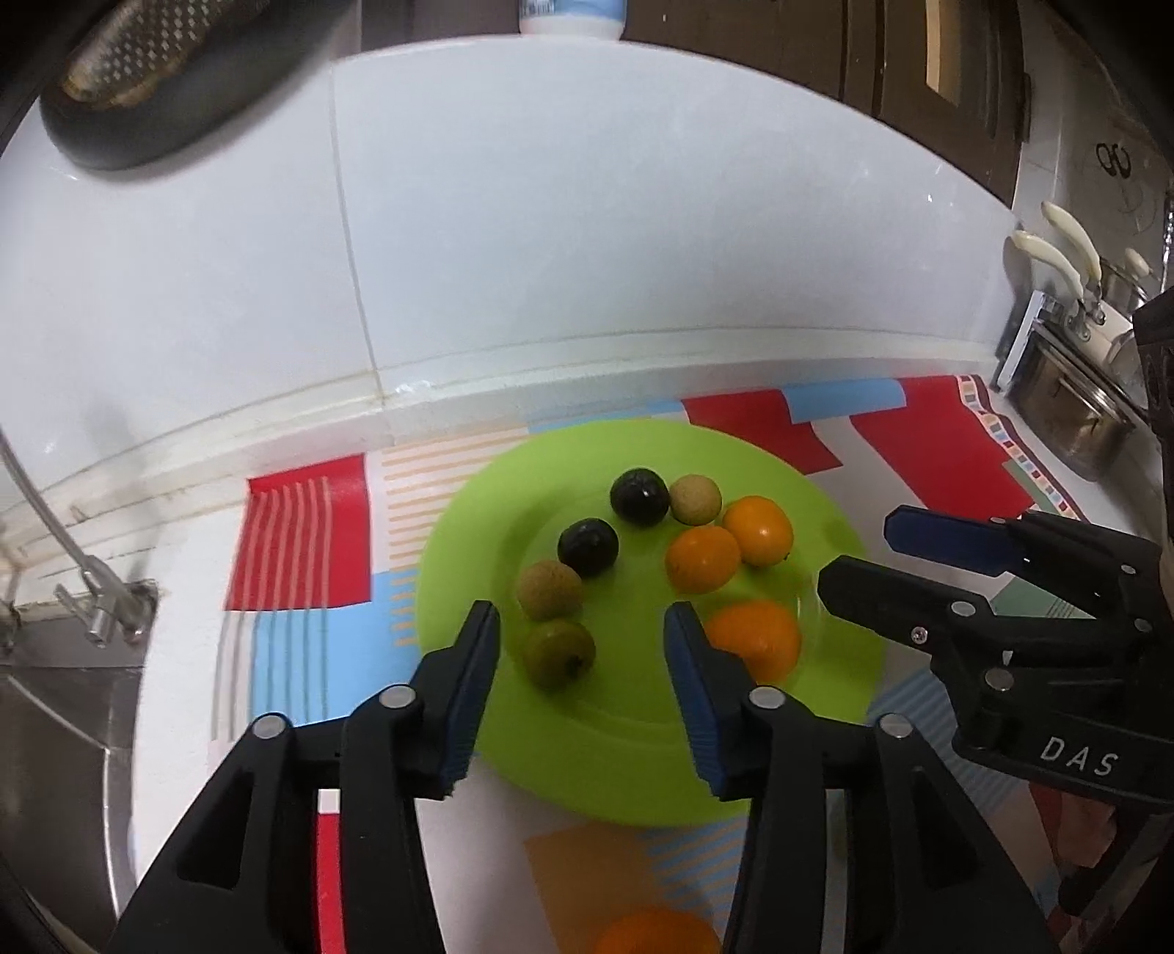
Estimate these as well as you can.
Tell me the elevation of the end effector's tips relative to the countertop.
about 6.3 centimeters
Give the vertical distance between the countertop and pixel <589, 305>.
about 7.9 centimeters
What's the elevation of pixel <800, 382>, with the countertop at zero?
about 1.8 centimeters
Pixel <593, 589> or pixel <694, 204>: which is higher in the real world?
pixel <694, 204>
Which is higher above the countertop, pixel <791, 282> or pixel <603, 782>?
pixel <791, 282>
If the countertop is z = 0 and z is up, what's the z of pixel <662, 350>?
about 4.4 centimeters
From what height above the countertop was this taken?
about 18.1 centimeters
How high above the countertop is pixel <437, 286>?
about 10.2 centimeters
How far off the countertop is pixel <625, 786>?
about 1.5 centimeters
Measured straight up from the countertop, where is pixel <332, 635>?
about 0.0 centimeters
